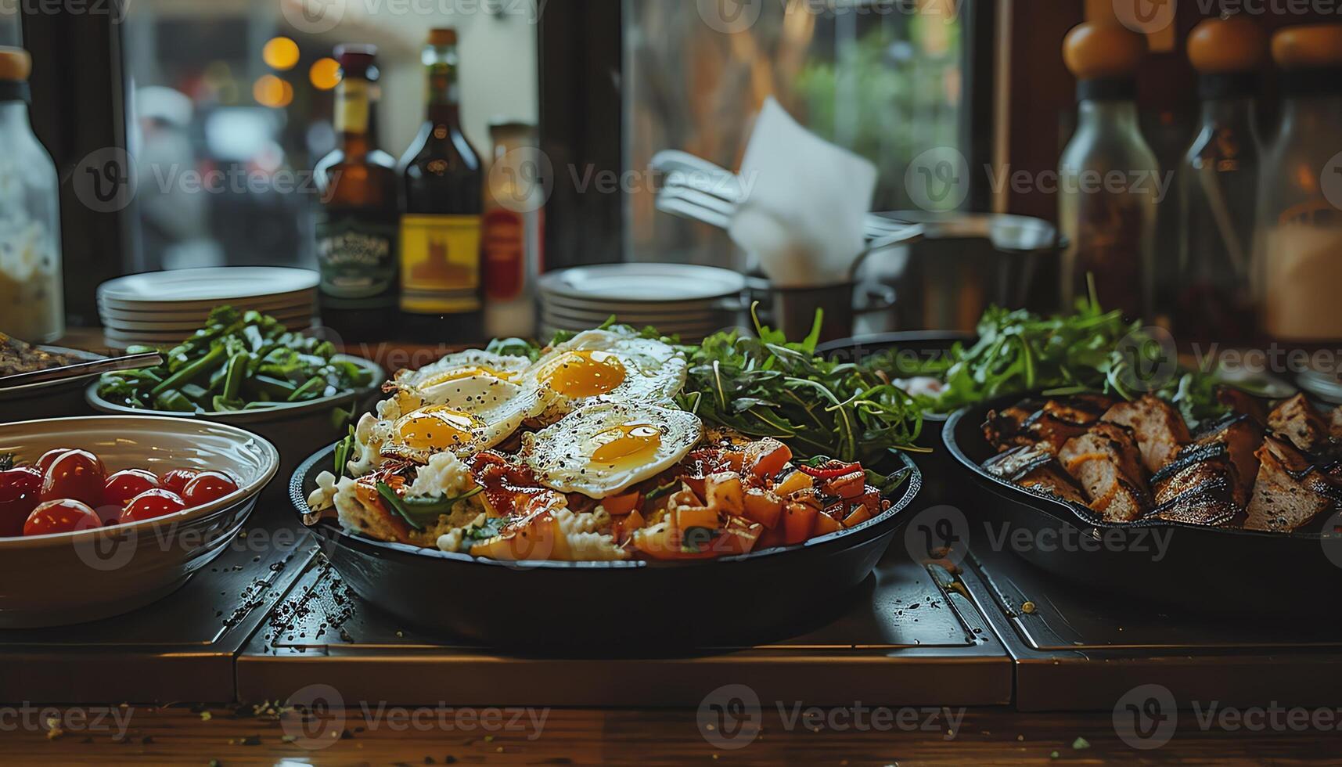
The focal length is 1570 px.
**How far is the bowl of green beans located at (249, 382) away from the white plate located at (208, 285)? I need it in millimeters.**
232

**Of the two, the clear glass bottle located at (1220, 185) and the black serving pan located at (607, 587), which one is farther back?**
clear glass bottle

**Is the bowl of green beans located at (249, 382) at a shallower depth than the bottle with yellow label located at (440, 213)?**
yes

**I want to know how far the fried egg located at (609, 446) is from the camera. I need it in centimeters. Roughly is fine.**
85

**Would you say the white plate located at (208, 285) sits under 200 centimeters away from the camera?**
yes

